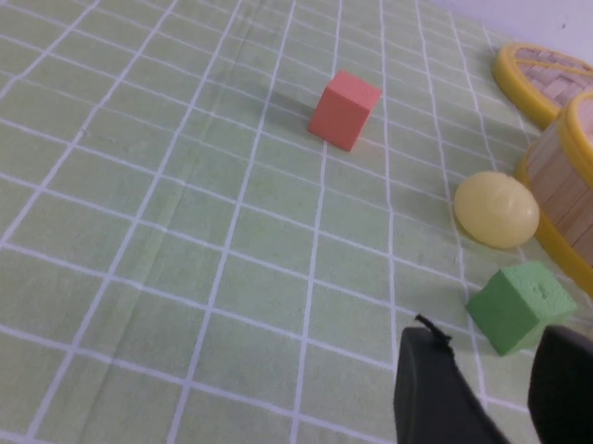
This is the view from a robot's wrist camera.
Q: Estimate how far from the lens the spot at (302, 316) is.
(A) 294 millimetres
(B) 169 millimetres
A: A
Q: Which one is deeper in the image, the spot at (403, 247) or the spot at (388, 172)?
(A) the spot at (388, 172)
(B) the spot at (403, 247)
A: A
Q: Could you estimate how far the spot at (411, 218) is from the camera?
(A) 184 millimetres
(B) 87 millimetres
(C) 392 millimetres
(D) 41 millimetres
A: C
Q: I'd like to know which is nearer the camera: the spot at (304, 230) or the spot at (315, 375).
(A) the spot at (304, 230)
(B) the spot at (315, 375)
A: B
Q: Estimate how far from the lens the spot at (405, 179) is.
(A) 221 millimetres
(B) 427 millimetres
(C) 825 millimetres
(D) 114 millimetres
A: B
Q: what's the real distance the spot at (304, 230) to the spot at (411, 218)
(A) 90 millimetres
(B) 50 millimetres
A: A
